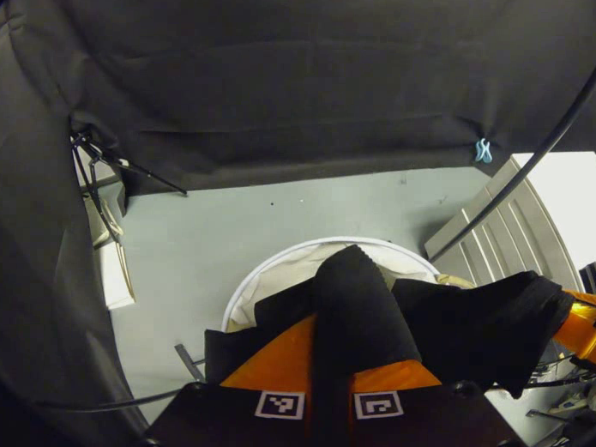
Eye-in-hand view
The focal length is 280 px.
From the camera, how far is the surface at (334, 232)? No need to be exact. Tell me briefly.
99 cm from the camera.
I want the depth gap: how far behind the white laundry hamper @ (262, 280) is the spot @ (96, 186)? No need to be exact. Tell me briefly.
It's 38 cm deeper.
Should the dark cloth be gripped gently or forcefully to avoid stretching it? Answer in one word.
Gently
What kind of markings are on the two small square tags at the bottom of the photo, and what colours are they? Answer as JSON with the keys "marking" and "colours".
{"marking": "blocky square code pattern", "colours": ["black", "white"]}
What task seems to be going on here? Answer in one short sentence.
A gripper seems to be moving a piece of dark cloth over a round, white-rimmed container.
